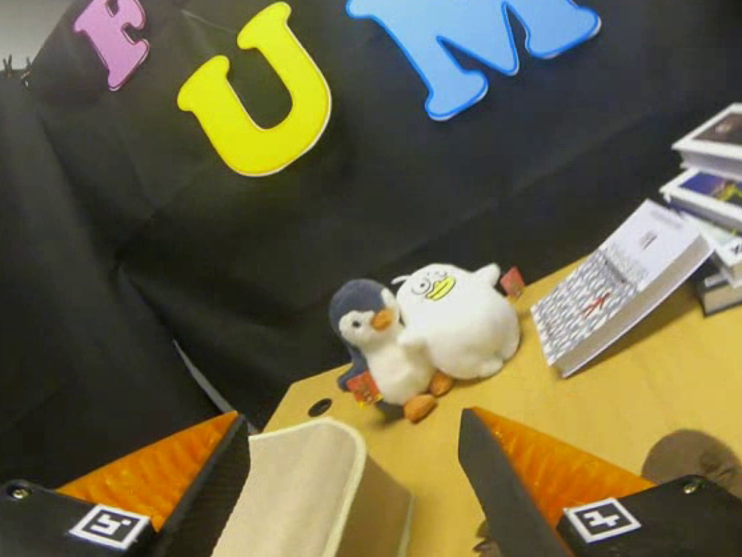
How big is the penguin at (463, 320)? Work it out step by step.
True size ≈ 16.0 cm
Endpoints: (405, 324), (516, 317)
Size in pixels = √((516 - 405)² + (324 - 317)²) = 111 px
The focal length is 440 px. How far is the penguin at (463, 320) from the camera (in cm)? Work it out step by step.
Depth = focal length · true size / size in pixels = 440 · 16.0 / 111 = 63.4 cm
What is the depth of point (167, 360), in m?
1.026
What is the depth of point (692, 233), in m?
0.403
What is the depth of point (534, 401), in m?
0.477
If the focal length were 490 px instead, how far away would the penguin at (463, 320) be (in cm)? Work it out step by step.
Depth = focal length · true size / size in pixels = 490 · 16.0 / 111 = 70.6 cm
